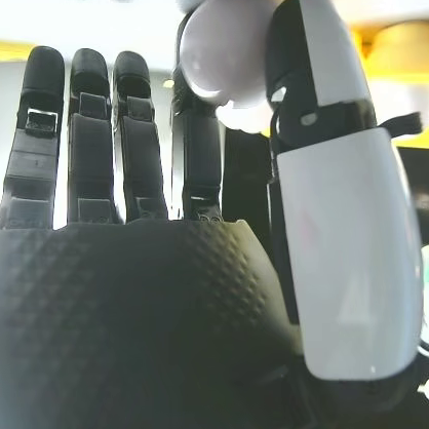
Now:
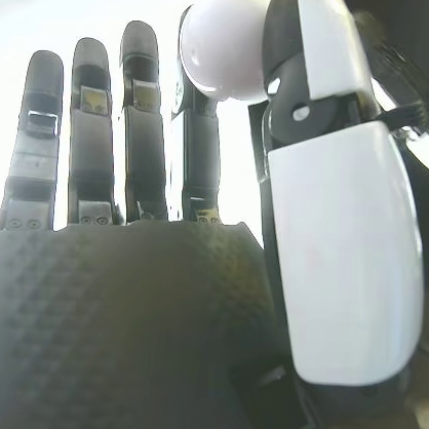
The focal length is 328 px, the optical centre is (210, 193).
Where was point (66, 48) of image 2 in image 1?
hidden
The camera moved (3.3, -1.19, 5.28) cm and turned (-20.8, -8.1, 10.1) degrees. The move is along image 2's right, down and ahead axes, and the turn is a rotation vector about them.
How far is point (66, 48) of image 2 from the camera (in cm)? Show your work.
Match in image 1: hidden, so can't triangulate
Depth by eye: about 30.3 cm
